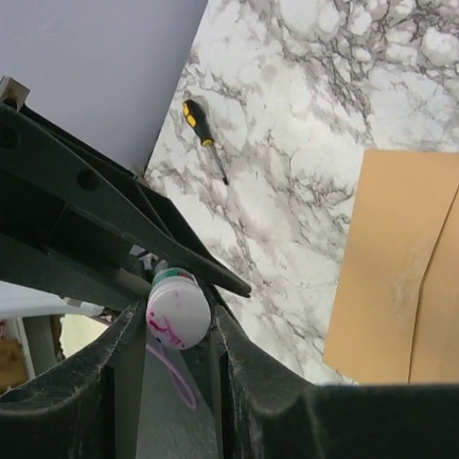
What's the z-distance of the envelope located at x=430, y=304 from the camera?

about 34.6 centimetres

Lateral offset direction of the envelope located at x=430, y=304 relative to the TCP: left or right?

right

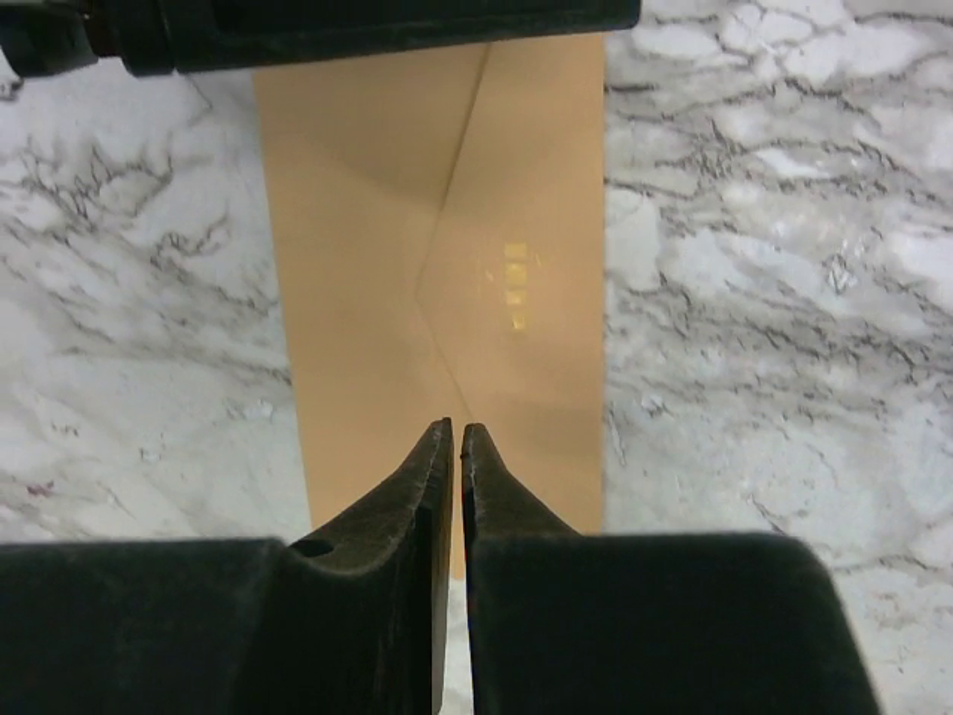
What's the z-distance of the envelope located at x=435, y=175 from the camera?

about 18.5 centimetres

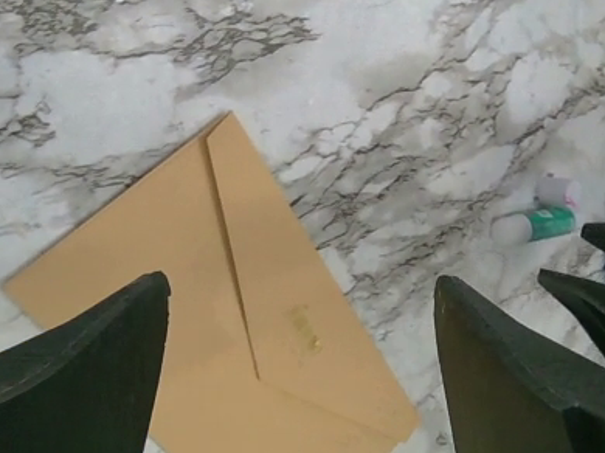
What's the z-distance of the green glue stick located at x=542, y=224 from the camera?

about 38.0 centimetres

